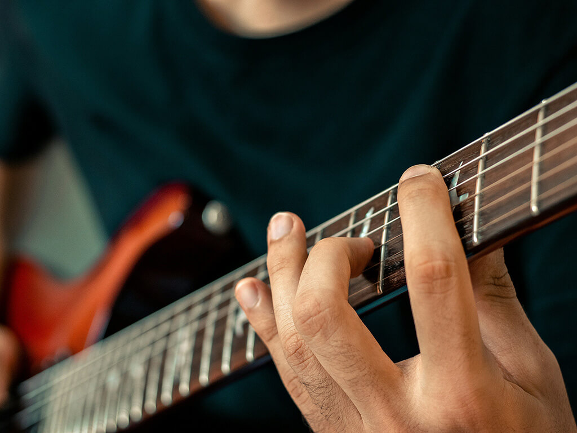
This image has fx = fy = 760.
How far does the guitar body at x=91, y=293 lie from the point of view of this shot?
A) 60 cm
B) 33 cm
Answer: A)
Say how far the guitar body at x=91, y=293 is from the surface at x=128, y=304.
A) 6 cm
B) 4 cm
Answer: B)
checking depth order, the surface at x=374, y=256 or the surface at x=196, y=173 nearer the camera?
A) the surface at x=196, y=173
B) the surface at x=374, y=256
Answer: B)
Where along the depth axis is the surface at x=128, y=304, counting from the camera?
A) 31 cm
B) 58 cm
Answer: B)
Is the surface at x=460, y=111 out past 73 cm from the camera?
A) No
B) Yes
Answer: A)
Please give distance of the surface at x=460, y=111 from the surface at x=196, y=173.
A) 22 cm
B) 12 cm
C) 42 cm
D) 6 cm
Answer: A)
